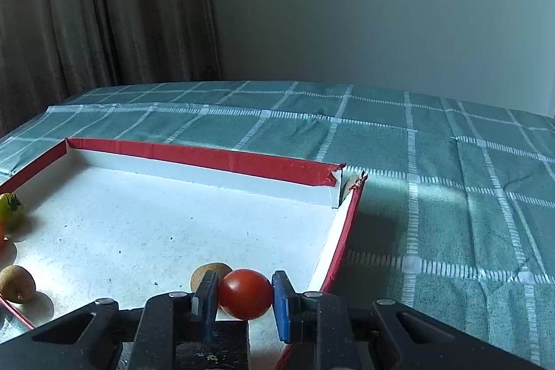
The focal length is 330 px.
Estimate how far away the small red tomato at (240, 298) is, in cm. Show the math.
Actual size ~ 1.9 cm
Edge pixels: (228, 312), (262, 275)
Size in the image = sqrt((262 - 228)**2 + (312 - 275)**2) = 50 px
Depth = focal length * actual size / size in the image = 330 * 1.9 / 50 = 12.5 cm
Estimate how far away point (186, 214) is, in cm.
26.4
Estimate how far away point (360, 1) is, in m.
0.851
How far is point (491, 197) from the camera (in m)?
0.236
